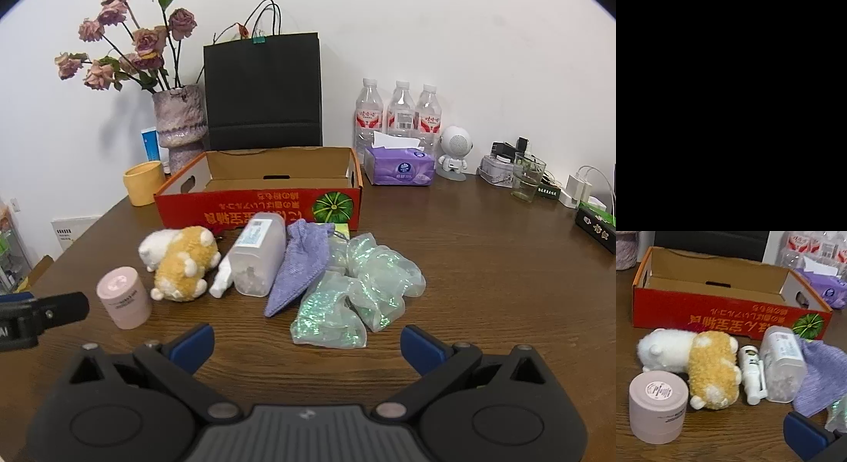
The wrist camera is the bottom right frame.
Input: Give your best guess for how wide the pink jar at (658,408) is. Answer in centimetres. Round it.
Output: 5
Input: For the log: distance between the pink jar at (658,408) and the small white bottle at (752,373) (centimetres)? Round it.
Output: 14
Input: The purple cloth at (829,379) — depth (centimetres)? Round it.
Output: 33
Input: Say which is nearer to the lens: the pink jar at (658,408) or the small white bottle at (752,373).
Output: pink jar
